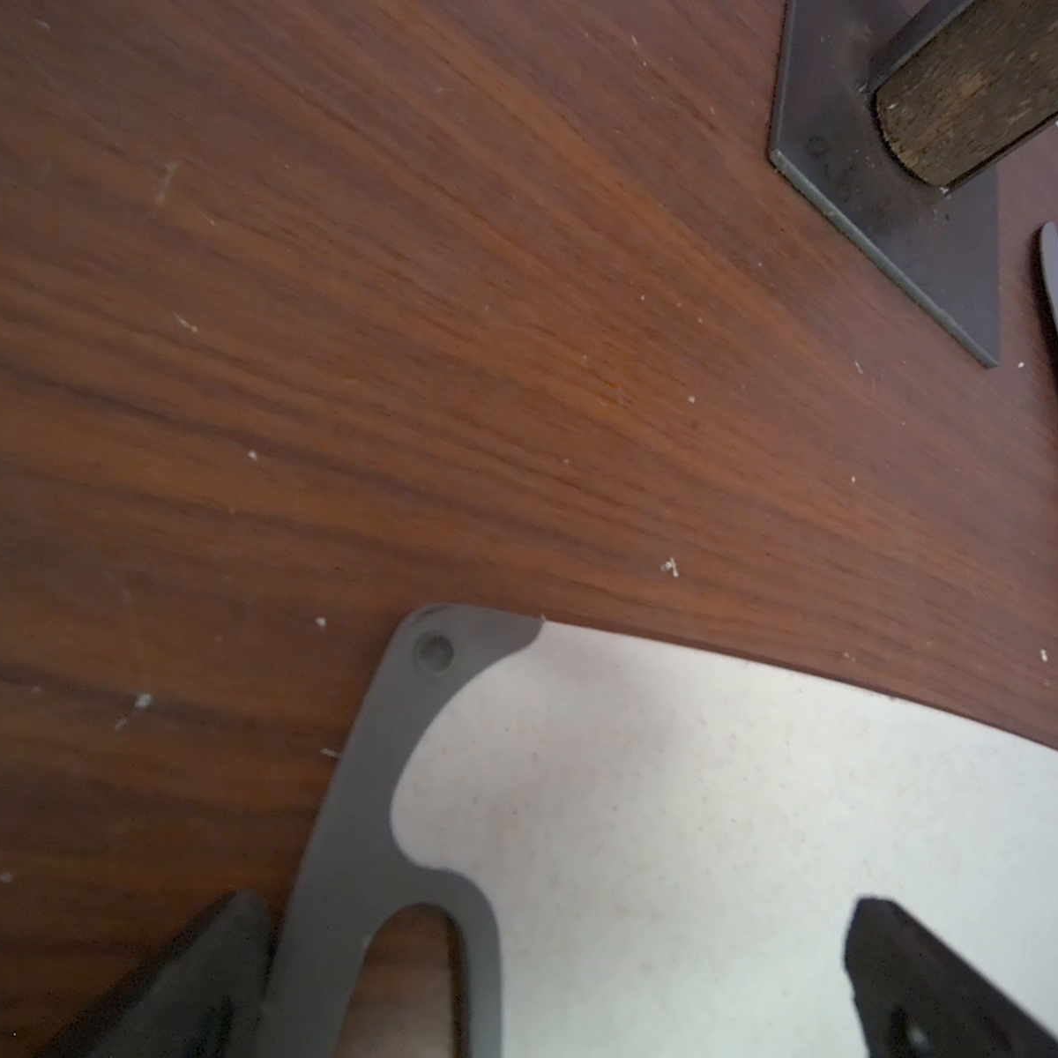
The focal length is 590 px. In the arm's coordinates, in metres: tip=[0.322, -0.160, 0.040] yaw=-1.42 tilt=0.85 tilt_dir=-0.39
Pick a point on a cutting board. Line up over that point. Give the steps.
Cutting board: at (644, 806)
Going straight down, the gripper lands at: (493, 869)
Gap right in the picture ≈ 0.037 m
Gap up in the picture ≈ 0.009 m
Picture right, in the arm's axes = (cos(yaw), sin(yaw)) = (cos(-1.42), sin(-1.42)) = (0.150, -0.989)
Picture up, in the arm's axes = (-sin(yaw), cos(yaw)) = (0.989, 0.150)
Move = gap right * picture right + gap up * picture up = 0.037 * (0.150, -0.989) + 0.009 * (0.989, 0.150) = (0.014, -0.035) m
Target = tip + move = (0.322, -0.160) + (0.014, -0.035) = (0.336, -0.195) m
Length of the move = sqrt(0.014^2 + (-0.035)^2) = 0.038 m
Already lined up (within 0.02 m)? 0.038 >= 0.02, so no
